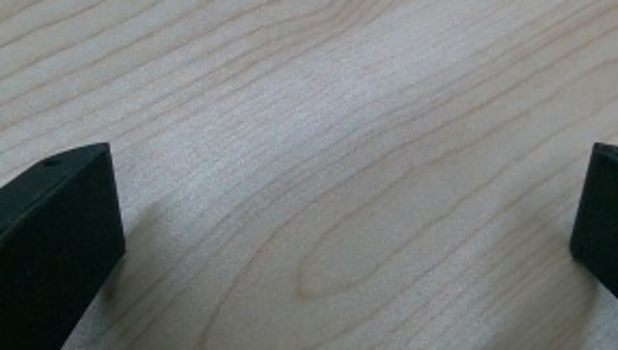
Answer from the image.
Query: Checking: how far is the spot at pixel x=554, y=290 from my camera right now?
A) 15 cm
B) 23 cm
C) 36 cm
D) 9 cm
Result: D)
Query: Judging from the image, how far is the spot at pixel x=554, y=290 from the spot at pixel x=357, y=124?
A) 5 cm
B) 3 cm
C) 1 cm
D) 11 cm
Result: A)
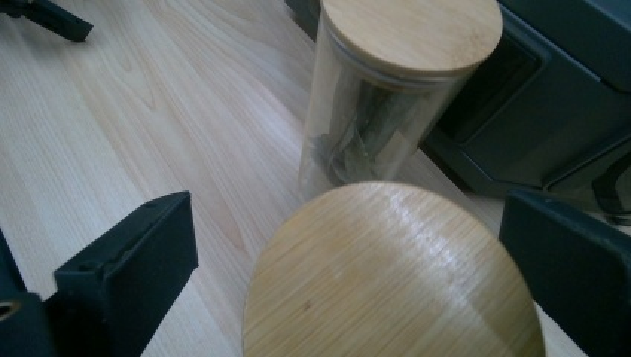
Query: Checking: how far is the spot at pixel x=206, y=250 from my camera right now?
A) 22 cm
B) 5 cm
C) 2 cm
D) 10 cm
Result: A)
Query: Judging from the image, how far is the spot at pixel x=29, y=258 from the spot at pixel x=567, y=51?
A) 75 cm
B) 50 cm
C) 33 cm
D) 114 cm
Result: C)
